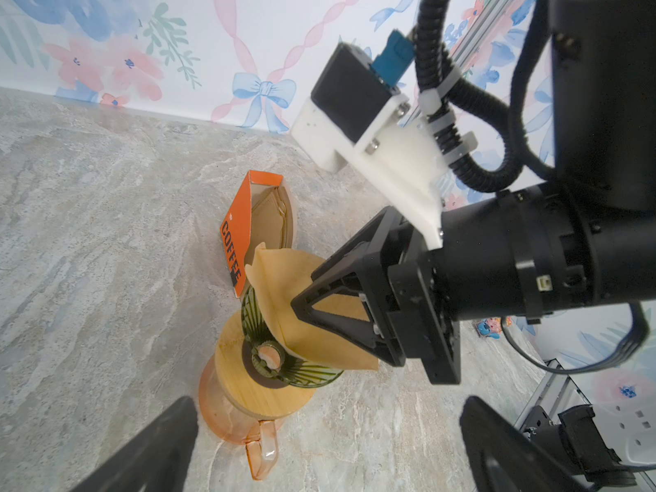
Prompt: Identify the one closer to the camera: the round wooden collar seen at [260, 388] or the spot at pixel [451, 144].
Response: The spot at pixel [451, 144]

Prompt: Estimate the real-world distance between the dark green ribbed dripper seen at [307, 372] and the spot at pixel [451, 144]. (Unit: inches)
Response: 6 in

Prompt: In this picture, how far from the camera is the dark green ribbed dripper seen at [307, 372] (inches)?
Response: 7 in

